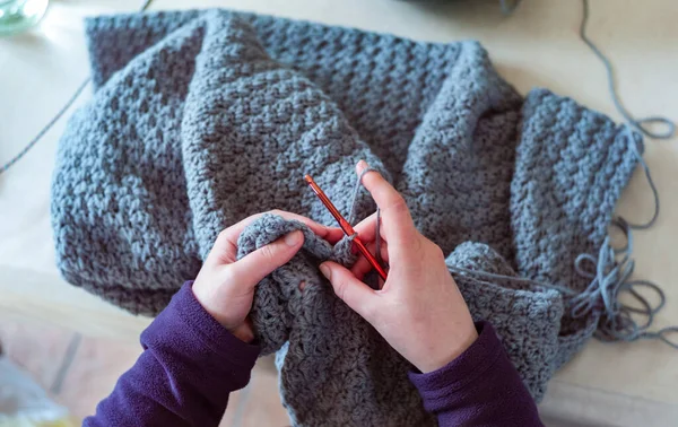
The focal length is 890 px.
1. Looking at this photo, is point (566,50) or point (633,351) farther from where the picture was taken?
point (566,50)
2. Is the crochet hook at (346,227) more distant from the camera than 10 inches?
yes
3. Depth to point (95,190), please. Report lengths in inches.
29.6 inches
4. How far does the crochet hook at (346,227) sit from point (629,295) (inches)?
10.6 inches
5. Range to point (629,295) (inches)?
30.0 inches
